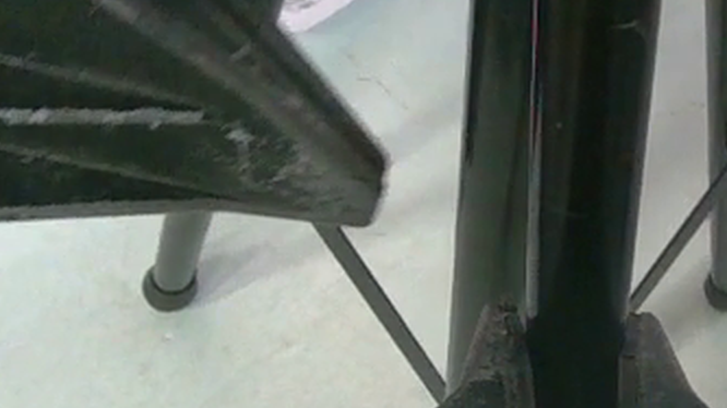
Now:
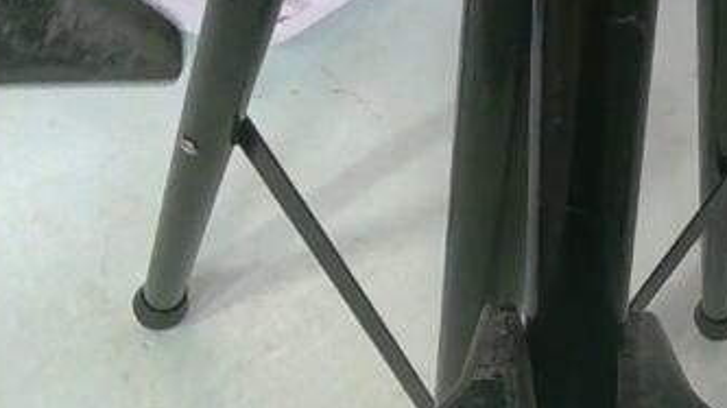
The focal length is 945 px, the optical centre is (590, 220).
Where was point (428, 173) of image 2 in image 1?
[441, 156]
